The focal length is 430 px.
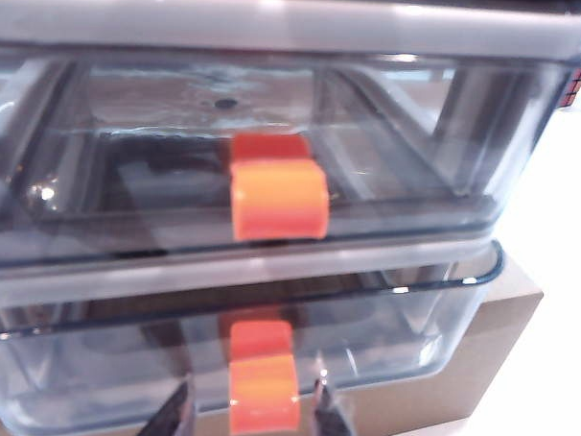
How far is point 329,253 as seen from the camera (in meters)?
0.104

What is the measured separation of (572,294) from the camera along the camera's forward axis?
319 millimetres

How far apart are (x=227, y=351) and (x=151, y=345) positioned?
0.79 inches

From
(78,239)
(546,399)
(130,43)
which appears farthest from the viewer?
(546,399)

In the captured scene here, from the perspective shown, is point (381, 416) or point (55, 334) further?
point (381, 416)

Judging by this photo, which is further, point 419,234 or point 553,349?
point 553,349

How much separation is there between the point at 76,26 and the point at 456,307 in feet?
0.399

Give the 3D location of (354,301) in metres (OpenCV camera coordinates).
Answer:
(0.018, 0.023, 0.122)

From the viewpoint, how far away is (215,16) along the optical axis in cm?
7.0

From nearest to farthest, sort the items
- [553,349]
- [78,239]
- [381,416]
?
[78,239]
[381,416]
[553,349]

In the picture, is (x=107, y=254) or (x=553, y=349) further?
(x=553, y=349)

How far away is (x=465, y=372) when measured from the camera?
19.7 cm

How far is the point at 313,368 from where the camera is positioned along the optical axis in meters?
0.128

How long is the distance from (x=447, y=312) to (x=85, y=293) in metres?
0.101

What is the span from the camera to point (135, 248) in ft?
0.308

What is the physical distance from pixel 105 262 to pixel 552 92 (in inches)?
4.13

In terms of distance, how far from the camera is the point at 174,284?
9.6cm

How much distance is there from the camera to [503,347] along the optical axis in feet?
0.632

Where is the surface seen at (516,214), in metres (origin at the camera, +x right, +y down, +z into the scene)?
(0.210, -0.003, 0.404)

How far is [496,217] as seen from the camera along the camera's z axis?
0.116 metres

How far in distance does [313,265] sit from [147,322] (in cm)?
4.4

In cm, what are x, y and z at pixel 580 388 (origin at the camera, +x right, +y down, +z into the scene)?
(16.9, 9.9, 25.1)

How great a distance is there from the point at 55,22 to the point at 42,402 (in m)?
0.097
